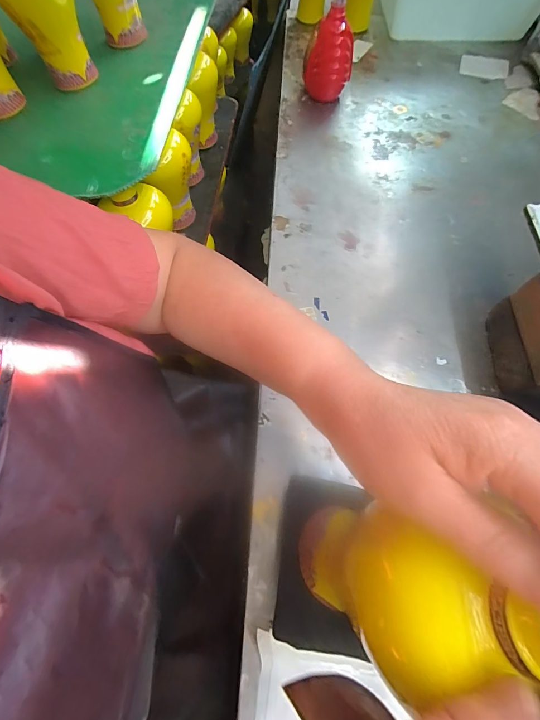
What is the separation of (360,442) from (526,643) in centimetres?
9.1

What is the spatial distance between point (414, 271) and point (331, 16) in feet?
1.611

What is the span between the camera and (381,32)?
0.763m

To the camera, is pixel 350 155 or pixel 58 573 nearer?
pixel 58 573

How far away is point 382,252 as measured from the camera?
53.3 cm

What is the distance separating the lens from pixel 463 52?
0.746 meters

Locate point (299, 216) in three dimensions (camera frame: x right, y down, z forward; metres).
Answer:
(0.046, -0.242, 0.554)

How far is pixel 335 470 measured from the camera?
0.416 meters

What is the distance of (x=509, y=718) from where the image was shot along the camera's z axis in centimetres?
14.8

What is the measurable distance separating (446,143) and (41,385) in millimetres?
766

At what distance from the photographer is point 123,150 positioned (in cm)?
40.1

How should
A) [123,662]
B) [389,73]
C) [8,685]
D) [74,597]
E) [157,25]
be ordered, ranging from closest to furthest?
[8,685]
[74,597]
[123,662]
[157,25]
[389,73]

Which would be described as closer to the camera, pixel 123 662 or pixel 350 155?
pixel 123 662

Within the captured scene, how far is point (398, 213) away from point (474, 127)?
0.300 metres

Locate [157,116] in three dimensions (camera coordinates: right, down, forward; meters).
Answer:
(-0.153, -0.329, 0.416)

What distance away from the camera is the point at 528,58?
0.730 meters

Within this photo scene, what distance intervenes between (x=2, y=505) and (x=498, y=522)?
0.219m

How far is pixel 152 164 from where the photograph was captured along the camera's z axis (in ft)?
1.265

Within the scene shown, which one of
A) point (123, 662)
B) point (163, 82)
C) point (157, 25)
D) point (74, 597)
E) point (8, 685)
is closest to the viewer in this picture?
point (8, 685)

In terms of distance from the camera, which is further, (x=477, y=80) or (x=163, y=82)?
(x=477, y=80)

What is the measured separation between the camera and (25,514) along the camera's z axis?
0.600ft

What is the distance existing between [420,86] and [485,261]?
479 millimetres

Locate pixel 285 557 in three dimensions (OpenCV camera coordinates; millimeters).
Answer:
(11, 181, 373)
